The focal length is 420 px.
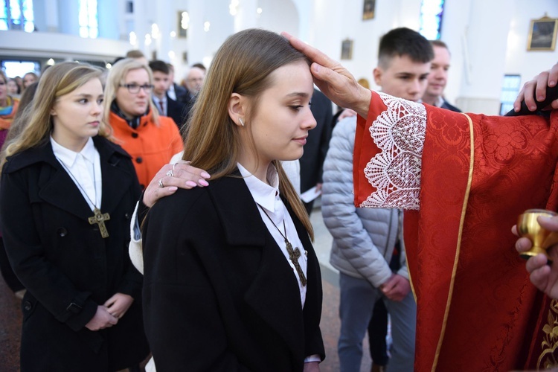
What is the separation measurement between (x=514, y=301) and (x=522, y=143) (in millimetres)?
509

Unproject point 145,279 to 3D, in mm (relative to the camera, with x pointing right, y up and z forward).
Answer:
(-395, -276, 1233)

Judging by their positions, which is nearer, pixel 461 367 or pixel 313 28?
pixel 461 367

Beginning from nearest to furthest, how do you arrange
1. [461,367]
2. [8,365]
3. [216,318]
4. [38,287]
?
[216,318]
[461,367]
[38,287]
[8,365]

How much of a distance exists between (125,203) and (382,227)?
1.38 metres

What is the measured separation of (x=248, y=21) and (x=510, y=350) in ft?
36.6

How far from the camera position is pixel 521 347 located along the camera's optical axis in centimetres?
135

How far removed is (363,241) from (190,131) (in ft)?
3.91

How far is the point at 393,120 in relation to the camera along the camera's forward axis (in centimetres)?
142

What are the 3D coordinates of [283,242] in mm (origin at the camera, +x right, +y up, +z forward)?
(14, -195, 1425)

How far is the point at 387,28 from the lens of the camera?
13805 mm

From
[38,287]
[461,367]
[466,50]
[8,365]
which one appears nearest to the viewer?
[461,367]

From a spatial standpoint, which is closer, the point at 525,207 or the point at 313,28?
the point at 525,207

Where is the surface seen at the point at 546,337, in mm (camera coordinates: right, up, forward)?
(814, -461, 1269)

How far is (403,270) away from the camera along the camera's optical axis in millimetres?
2316

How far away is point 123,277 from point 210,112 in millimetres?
1226

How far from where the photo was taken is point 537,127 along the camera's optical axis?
4.36 ft

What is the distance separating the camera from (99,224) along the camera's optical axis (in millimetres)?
2041

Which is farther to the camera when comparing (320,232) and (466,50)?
(466,50)

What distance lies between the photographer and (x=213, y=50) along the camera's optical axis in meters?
18.4

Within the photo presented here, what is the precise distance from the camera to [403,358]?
2.24m

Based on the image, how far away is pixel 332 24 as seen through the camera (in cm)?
1304

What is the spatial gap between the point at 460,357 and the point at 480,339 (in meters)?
0.09
